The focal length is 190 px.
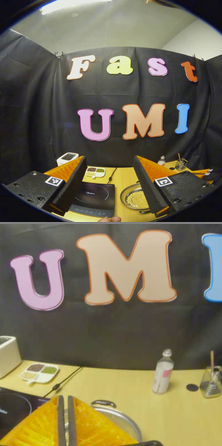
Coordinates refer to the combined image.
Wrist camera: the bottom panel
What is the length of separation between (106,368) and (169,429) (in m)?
0.467

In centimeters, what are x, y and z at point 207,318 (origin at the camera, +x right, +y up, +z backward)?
(42.3, 6.7, -70.1)

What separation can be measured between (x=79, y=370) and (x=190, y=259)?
0.738 metres

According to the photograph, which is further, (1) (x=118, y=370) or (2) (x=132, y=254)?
(1) (x=118, y=370)

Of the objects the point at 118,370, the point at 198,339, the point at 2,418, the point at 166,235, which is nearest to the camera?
the point at 2,418

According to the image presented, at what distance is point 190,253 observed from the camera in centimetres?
61.5

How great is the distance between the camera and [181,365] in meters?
0.799

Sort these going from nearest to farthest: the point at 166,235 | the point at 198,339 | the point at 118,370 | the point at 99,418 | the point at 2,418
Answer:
the point at 99,418 < the point at 2,418 < the point at 166,235 < the point at 198,339 < the point at 118,370

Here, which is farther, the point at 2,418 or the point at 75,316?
the point at 75,316

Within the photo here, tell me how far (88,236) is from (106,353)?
58.9cm

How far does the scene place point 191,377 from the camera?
0.747m

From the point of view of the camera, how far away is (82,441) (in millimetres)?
84

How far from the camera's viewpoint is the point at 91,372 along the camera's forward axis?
0.822 metres

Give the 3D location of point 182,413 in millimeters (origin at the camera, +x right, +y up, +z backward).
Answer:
(261, -299, -539)

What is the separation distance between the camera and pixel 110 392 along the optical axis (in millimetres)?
671

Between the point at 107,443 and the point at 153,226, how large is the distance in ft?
2.556

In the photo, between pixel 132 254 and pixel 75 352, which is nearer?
pixel 132 254

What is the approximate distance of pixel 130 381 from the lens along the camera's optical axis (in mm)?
746

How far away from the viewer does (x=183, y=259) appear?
628 mm

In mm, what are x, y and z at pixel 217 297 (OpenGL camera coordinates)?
(460, 159, -658)

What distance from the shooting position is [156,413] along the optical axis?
1.808ft

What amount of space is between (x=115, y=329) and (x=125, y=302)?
0.138 metres

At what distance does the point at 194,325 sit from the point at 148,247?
0.403 metres
